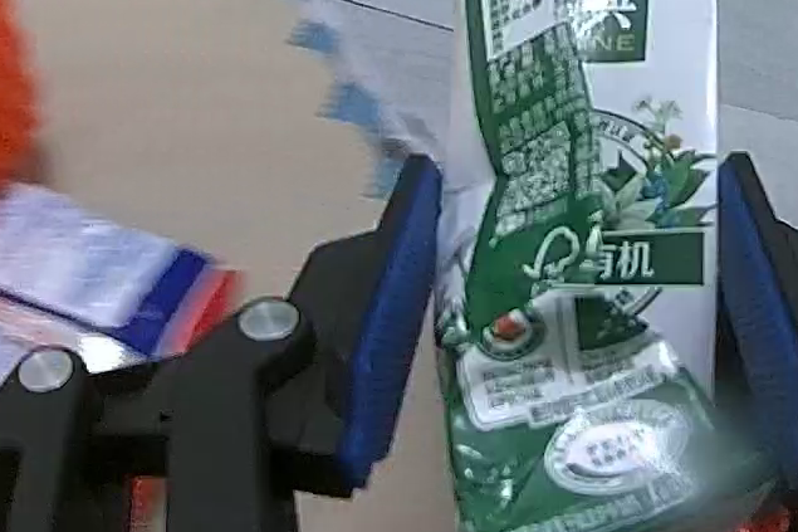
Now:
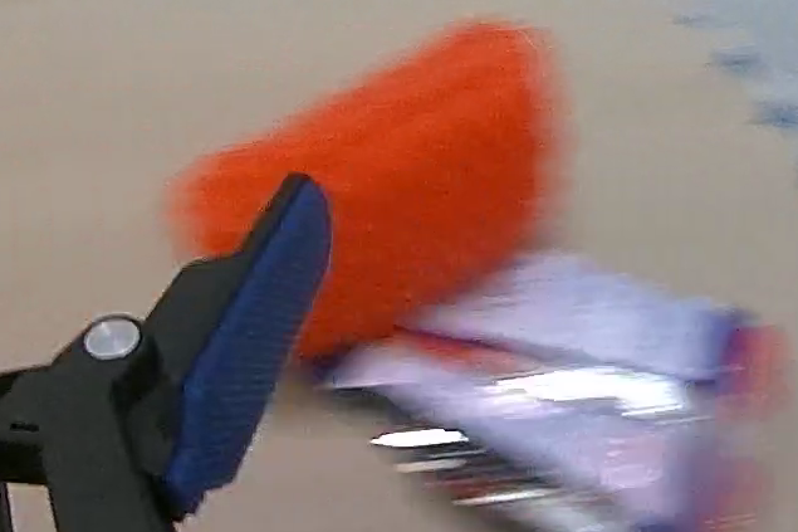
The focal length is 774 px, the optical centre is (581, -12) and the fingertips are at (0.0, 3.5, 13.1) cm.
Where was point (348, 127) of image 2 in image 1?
out of view
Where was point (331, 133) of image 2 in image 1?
out of view
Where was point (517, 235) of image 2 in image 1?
[6, 167]
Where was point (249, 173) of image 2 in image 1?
out of view
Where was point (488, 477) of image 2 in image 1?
out of view
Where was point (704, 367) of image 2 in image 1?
[121, 314]
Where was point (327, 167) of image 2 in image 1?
out of view
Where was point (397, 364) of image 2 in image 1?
out of view
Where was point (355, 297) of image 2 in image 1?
out of view
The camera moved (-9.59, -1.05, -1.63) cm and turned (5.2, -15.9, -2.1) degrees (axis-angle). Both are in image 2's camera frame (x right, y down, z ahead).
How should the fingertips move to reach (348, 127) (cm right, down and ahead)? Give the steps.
In image 1: out of view, so can't triangulate
Estimated depth ≈ 18.1 cm
Right of the camera ≈ -5.7 cm
Down from the camera ≈ 3.4 cm
From the fingertips = (right, down, depth) − fingertips = (-5.7, 3.4, 18.1) − (0.0, 3.5, 13.1) = (-5.7, -0.1, 5.0) cm
If I closed now, would that point be between the fingertips? no
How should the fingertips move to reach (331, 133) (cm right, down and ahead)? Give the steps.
In image 1: out of view, so can't triangulate
Estimated depth ≈ 17.9 cm
Right of the camera ≈ -6.1 cm
Down from the camera ≈ 3.5 cm
From the fingertips = (right, down, depth) − fingertips = (-6.1, 3.5, 17.9) − (0.0, 3.5, 13.1) = (-6.1, 0.0, 4.8) cm
If I closed now, would that point be between the fingertips? no
